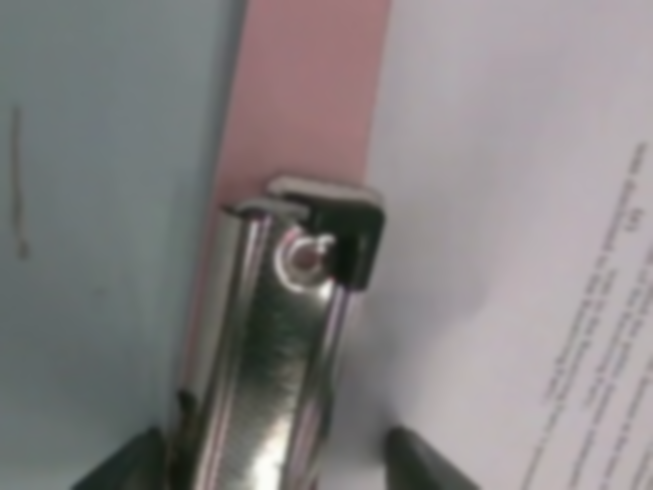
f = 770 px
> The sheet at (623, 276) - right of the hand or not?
Yep.
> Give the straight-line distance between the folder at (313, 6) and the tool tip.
76 millimeters.
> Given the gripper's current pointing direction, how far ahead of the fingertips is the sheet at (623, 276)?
28 millimeters.
